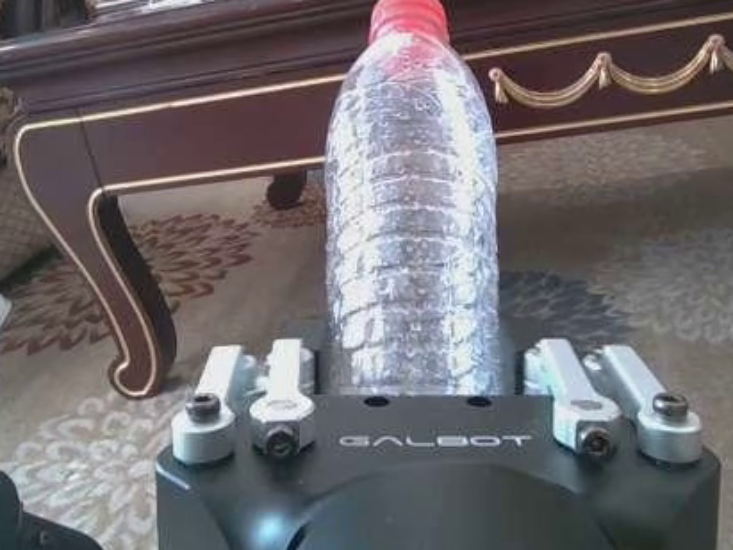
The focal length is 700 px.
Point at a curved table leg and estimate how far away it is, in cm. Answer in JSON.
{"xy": [70, 200], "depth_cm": 89.8}
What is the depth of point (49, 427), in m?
0.964
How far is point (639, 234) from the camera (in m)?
1.179
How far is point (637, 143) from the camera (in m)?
1.592
